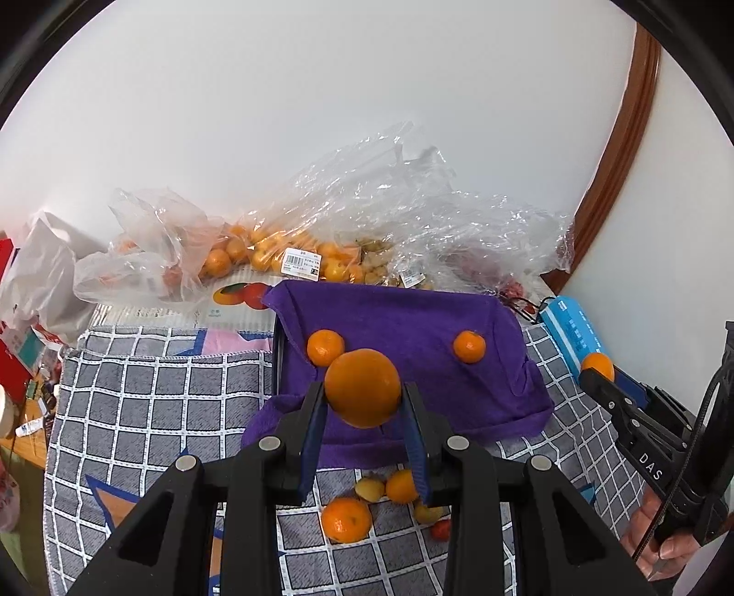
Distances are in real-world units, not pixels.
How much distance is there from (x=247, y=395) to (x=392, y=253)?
26.5 centimetres

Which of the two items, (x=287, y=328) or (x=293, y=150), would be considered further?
(x=293, y=150)

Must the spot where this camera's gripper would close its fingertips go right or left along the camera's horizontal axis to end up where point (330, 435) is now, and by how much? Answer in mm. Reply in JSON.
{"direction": "left", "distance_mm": 30}

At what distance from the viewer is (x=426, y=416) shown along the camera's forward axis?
8.9 cm

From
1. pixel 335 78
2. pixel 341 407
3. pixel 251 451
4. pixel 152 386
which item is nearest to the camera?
pixel 251 451

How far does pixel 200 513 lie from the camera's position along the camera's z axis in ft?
0.167

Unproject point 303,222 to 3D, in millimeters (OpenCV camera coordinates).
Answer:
(-79, -131, 362)

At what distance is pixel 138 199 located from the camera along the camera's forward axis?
0.187 m

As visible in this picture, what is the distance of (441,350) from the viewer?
0.355 m

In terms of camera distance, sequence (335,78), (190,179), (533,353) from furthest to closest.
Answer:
1. (533,353)
2. (190,179)
3. (335,78)

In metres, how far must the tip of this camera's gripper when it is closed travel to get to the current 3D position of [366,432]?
0.151

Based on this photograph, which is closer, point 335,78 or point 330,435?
point 330,435

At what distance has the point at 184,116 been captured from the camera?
25.8 cm

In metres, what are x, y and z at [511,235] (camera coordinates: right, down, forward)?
(0.177, -0.099, 0.292)

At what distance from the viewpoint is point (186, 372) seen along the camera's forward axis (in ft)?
0.839

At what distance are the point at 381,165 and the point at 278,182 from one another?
0.532 ft

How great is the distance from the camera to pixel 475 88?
30.4 centimetres

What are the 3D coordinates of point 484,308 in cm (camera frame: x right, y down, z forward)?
(18.4, -1.5, 40.0)

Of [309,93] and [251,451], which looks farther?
[309,93]

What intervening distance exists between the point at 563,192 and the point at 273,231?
607mm

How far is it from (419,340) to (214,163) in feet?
1.277

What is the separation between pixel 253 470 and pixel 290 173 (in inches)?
16.13

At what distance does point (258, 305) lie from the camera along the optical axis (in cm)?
34.4

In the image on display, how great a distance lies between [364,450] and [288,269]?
0.260 meters

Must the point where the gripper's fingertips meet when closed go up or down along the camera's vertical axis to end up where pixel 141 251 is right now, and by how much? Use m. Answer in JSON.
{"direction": "up", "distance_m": 0.100}

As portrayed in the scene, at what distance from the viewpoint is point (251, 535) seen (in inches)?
1.68

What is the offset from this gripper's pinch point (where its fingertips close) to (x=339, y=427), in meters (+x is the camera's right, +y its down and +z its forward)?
(-0.021, 0.070, 0.127)
